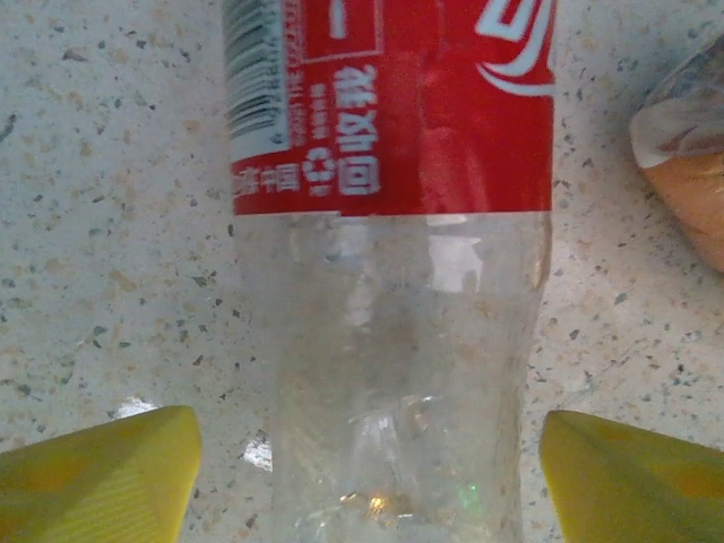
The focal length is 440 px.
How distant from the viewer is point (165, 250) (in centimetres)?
11.6

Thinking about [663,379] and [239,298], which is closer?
[239,298]

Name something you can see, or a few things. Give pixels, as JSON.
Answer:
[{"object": "empty cola bottle", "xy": [391, 339]}]

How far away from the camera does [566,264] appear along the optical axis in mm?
134

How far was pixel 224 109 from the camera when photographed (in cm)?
11.3

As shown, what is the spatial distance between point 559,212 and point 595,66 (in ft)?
0.142

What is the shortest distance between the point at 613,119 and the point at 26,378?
18.0 cm

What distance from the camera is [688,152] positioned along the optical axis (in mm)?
100

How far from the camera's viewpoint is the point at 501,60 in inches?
2.41

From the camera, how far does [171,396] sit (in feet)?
0.397

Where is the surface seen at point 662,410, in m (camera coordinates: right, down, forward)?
(0.101, 0.047, 0.146)

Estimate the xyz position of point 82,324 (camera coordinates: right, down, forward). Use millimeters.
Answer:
(-74, 14, 115)

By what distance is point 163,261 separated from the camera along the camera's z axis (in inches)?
4.57

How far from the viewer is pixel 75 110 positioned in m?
0.108

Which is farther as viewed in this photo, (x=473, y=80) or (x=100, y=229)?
(x=100, y=229)

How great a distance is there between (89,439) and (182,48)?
0.092 meters

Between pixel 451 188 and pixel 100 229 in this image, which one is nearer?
pixel 451 188

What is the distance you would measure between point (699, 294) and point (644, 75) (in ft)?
0.237
